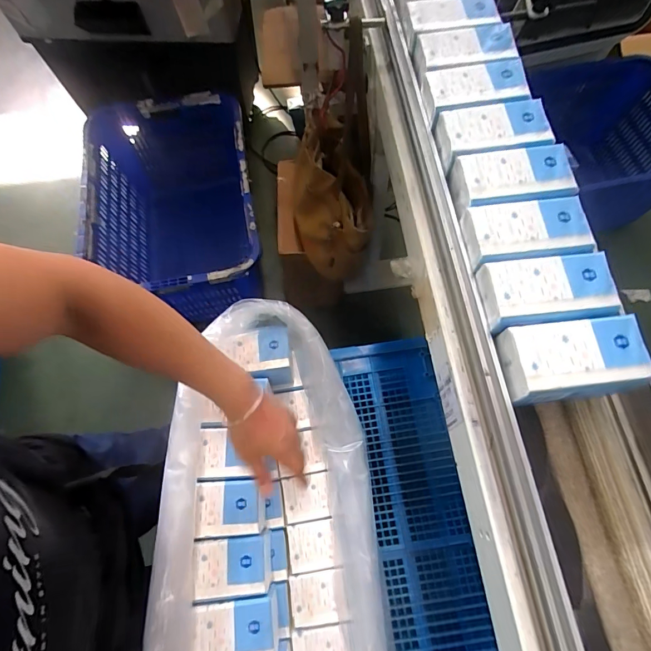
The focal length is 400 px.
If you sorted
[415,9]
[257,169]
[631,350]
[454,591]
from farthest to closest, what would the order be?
[257,169] → [454,591] → [415,9] → [631,350]

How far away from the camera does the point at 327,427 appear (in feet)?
2.00

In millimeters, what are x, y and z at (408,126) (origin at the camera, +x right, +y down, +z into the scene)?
(120, -288, 576)

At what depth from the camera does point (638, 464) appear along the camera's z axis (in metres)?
0.42

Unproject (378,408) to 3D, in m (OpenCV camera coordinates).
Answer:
(0.107, 0.170, 0.818)

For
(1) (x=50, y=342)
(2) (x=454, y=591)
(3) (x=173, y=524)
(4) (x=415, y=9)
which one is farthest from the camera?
(1) (x=50, y=342)

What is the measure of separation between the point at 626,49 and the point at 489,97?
1522mm

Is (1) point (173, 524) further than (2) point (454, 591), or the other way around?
(2) point (454, 591)

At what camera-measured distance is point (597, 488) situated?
1.348ft

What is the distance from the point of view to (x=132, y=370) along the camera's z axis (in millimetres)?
1473

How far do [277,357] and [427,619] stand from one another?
0.53m

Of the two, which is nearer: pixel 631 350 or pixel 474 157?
pixel 631 350

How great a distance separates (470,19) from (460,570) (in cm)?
86.2

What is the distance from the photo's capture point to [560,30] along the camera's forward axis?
123.8 centimetres

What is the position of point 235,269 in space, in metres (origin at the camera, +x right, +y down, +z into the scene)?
(-0.241, -0.149, 1.065)

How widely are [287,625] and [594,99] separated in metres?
1.91

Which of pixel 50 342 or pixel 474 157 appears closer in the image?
pixel 474 157

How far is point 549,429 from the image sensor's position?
16.93 inches

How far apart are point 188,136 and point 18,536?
55.95 inches

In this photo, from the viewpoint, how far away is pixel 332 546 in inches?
22.60

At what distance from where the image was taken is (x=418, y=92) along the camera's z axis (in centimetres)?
54.1

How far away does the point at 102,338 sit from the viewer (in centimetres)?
39.4

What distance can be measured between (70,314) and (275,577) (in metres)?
0.44
